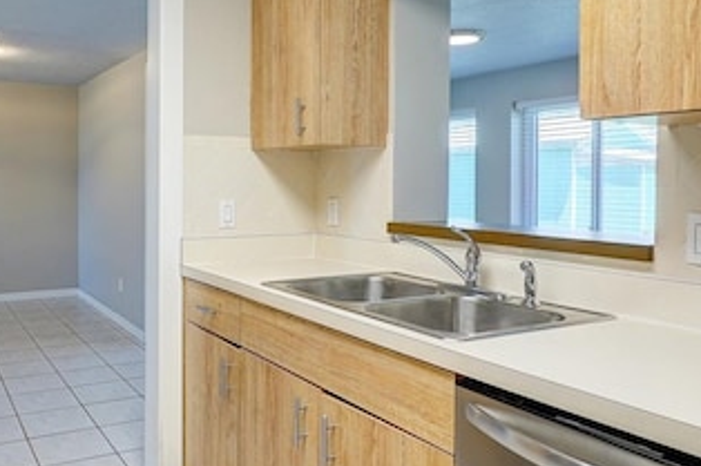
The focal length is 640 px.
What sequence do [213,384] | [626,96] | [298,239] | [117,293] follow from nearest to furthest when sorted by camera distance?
[626,96] → [213,384] → [298,239] → [117,293]

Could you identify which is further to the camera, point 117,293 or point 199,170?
point 117,293

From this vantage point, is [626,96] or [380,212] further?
[380,212]

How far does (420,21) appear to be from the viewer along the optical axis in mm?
2455

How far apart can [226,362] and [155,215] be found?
25.7 inches

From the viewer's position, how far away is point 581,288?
1.82m

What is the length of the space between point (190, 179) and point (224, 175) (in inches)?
5.8

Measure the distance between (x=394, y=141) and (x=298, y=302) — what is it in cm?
86

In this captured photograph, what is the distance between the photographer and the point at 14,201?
5.98 meters

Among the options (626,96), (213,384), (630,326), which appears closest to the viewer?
(626,96)

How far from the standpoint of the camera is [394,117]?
2.40 m

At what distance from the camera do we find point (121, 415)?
323 centimetres

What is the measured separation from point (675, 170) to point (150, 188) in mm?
1734

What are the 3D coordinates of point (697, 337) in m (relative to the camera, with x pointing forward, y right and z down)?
(1.54, 0.71, 0.21)

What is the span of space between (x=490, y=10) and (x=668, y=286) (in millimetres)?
2771

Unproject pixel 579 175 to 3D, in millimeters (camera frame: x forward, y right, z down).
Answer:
(5568, 1768, -493)

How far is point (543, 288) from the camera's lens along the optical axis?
191cm

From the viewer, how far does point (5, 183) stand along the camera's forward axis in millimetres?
5906

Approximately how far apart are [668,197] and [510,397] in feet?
2.27

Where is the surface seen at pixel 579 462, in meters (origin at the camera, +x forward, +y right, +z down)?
(1.13, 0.34, 0.36)

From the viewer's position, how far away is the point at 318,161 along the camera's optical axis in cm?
277

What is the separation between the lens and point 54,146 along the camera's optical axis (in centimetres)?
620
